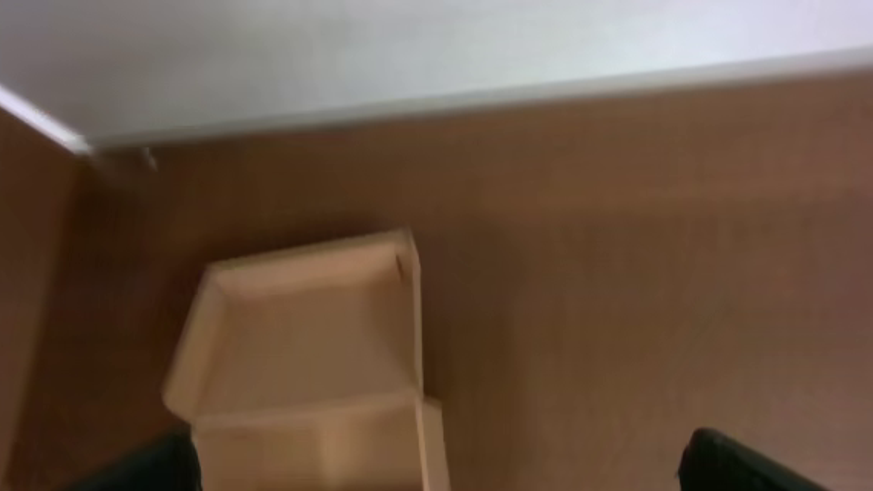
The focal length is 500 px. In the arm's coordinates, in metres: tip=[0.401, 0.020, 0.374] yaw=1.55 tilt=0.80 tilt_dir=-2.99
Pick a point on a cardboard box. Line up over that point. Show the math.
Cardboard box: pixel (295, 388)
Where the gripper would land: (513, 448)
Error right in the image ≈ -0.182 m
Error up in the image ≈ 0.046 m
Image right, in the arm's axes = (cos(yaw), sin(yaw)) = (cos(1.55), sin(1.55)) = (0.021, 1.000)
Image up, in the arm's axes = (-sin(yaw), cos(yaw)) = (-1.000, 0.021)
Move = error right × image right + error up × image up = -0.182 × (0.021, 1.000) + 0.046 × (-1.000, 0.021) = (-0.050, -0.181) m
New position = tip + move = (0.401, 0.020) + (-0.050, -0.181) = (0.351, -0.161) m
Length of the move = √((-0.050)² + (-0.181)²) = 0.188 m
Lined up already (within 0.02 m)? 0.188 ≥ 0.02, so no
